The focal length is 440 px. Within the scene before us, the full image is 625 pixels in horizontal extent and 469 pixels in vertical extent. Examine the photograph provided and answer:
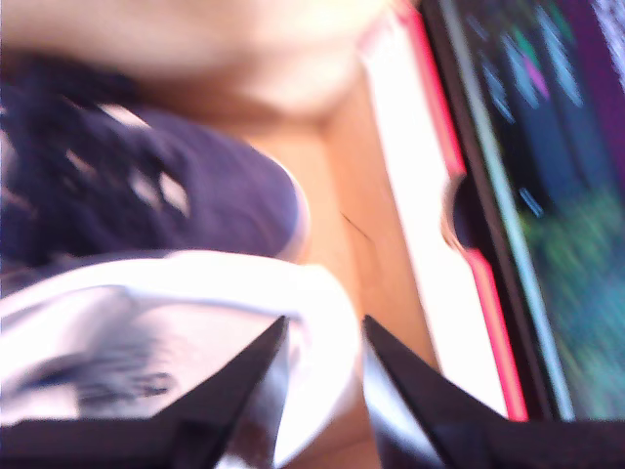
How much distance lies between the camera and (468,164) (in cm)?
20.9

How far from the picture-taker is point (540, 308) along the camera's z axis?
0.191 m

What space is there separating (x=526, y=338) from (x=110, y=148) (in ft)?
0.642

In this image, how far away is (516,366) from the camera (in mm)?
198

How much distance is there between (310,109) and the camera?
0.287 meters

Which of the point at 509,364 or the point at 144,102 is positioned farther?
the point at 144,102

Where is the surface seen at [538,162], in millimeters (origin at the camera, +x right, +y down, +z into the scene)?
(92, -30, 187)

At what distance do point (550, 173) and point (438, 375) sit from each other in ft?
0.411

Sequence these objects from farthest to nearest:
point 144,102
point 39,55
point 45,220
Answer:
1. point 144,102
2. point 39,55
3. point 45,220

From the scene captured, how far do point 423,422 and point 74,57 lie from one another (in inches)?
8.64

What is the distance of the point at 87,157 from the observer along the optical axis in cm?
17.7

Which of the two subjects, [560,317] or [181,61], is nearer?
[560,317]

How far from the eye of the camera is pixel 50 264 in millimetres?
168

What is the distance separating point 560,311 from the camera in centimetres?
18.5

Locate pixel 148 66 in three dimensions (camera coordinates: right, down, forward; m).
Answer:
(-0.086, -0.085, 0.226)

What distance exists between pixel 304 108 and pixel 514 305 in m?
0.171

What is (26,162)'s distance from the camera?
0.162 meters

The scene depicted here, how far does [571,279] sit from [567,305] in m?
0.011

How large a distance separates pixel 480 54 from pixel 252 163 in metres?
0.122

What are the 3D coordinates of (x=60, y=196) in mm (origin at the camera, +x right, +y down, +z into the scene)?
(-97, -14, 169)

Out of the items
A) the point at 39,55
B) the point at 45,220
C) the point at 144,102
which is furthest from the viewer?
the point at 144,102

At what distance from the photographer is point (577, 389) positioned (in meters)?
0.182

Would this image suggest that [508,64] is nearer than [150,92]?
Yes
